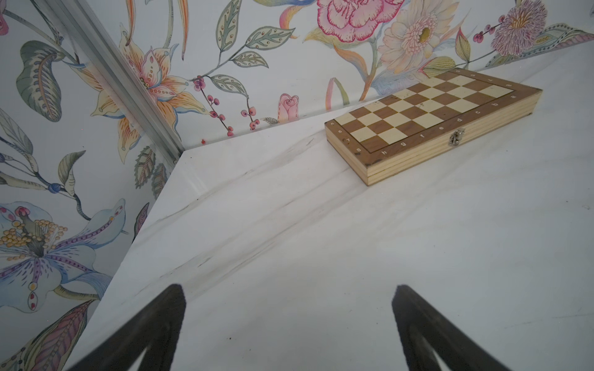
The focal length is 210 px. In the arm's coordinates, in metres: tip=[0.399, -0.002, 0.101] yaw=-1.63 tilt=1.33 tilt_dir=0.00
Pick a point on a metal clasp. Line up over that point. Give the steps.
Metal clasp: at (456, 138)
Where the gripper would land: (323, 351)
Offset right in the image: about 0.184 m
Offset up in the image: about 0.181 m
Image right, in the arm's axes = (cos(yaw), sin(yaw)) = (cos(-1.63), sin(-1.63)) = (-0.059, -0.998)
Image up, in the arm's axes = (-sin(yaw), cos(yaw)) = (0.998, -0.059)
Move = offset right * image right + offset up * image up = 0.184 * (-0.059, -0.998) + 0.181 * (0.998, -0.059) = (0.170, -0.194) m
New position = tip + move = (0.399, -0.002) + (0.170, -0.194) = (0.569, -0.196) m
Length of the move = sqrt(0.170^2 + (-0.194)^2) = 0.258 m
Lined up to begin with (within 0.02 m)? 0.258 >= 0.02, so no
